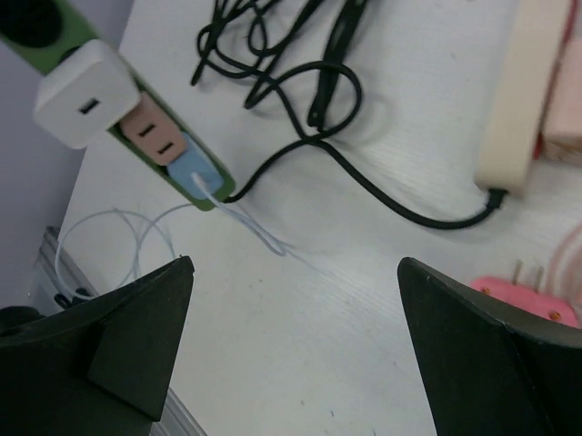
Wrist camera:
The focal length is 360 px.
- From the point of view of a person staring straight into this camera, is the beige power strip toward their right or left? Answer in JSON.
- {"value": "left"}
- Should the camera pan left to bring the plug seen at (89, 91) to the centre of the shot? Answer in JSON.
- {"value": "yes"}
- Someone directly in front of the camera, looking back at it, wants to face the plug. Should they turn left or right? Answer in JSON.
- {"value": "right"}
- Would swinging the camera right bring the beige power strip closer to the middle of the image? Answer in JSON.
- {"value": "yes"}
